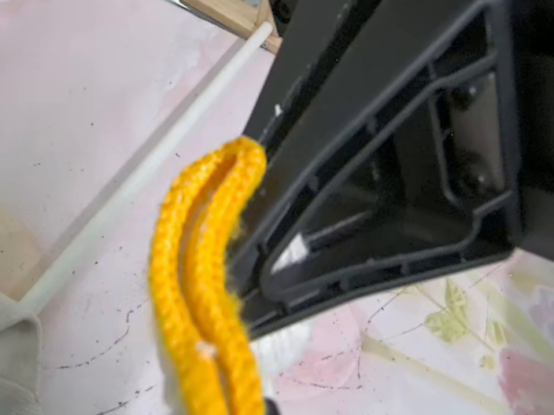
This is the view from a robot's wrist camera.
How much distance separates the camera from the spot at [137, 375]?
About 338 millimeters

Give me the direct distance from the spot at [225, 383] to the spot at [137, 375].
About 281 millimeters

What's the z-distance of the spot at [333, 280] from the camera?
About 116 millimeters

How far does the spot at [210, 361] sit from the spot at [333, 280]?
About 44 millimeters

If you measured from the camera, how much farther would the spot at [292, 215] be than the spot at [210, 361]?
About 27 millimeters

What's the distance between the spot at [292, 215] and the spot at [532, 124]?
About 61 millimeters

